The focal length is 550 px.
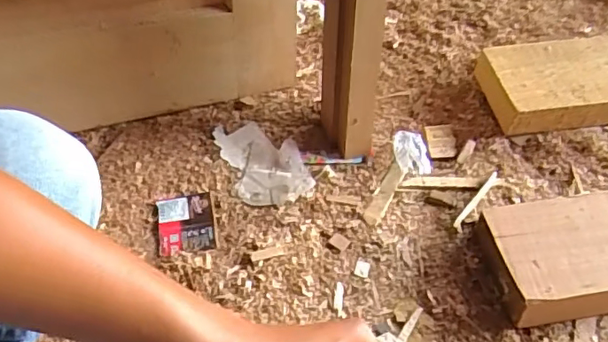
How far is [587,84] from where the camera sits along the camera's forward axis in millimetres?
887

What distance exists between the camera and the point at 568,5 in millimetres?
1110

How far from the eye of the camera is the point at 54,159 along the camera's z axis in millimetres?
379

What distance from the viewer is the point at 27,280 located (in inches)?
12.12

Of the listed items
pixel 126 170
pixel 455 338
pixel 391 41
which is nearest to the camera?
pixel 455 338

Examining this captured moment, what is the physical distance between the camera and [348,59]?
77.8cm

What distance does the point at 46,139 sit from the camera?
38.3 centimetres

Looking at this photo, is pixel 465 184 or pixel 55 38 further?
pixel 465 184

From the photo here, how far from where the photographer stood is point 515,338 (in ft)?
2.255

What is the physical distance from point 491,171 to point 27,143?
68.4cm

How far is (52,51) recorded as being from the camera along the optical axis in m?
0.777

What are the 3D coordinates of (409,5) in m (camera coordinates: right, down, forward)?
(0.207, -0.325, 1.089)

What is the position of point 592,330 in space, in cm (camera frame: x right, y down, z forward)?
(36.3, 20.1, 69.7)

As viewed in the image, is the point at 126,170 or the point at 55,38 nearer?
the point at 55,38

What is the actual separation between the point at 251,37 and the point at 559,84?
0.502 meters

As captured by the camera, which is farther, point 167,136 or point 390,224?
point 167,136

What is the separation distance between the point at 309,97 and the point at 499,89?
12.21 inches

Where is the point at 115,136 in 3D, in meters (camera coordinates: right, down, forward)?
(-0.298, -0.055, 0.877)

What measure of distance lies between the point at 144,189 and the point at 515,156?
579mm

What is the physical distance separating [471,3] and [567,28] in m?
0.187

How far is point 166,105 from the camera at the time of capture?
90.2 cm

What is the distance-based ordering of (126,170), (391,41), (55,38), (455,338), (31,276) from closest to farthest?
1. (31,276)
2. (455,338)
3. (55,38)
4. (126,170)
5. (391,41)

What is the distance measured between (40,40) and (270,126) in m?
0.358
